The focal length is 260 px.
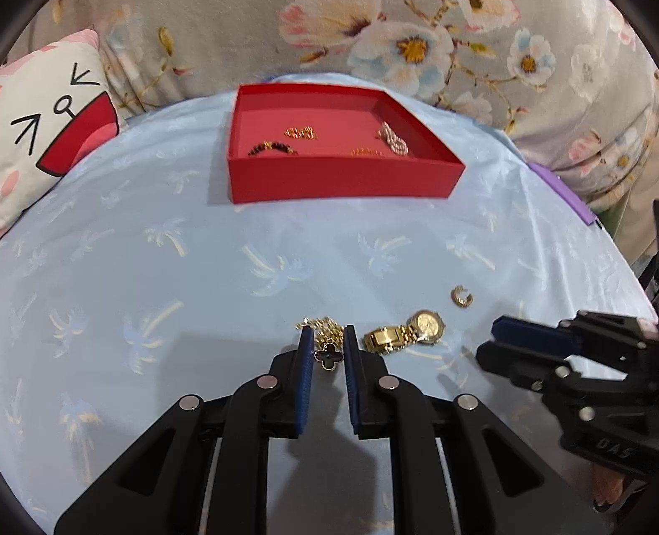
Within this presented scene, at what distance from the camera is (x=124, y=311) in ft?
0.42

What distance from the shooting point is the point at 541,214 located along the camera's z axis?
1.074 feet

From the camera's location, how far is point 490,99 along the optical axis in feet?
1.43

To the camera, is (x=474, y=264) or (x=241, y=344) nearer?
(x=241, y=344)

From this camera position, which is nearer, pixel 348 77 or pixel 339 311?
pixel 339 311

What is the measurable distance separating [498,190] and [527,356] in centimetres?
34.1

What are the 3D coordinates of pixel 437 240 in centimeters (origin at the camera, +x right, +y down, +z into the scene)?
(9.8, -2.4, 22.0)

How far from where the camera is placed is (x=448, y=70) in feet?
1.29

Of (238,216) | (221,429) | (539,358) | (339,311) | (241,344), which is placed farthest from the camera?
(238,216)

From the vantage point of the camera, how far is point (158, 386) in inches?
4.17

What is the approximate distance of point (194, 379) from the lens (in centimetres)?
11.4

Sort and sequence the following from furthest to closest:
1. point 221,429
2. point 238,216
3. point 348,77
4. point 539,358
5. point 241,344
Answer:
point 348,77 > point 238,216 > point 241,344 > point 539,358 > point 221,429

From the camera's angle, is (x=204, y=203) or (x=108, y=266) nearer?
(x=108, y=266)

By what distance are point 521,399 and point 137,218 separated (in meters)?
0.35

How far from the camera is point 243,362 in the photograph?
0.13 m

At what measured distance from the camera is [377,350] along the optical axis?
5.47 inches

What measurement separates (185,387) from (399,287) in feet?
0.49

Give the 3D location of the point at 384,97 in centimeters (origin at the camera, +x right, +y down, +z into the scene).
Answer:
(9.5, -29.0, 36.4)

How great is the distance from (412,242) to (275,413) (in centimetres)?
18.2

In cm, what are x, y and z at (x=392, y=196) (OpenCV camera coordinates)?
(6.6, -7.4, 25.7)

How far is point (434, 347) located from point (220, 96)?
1.707 feet

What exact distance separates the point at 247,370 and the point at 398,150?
1.049 feet

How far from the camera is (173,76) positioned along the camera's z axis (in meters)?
0.33
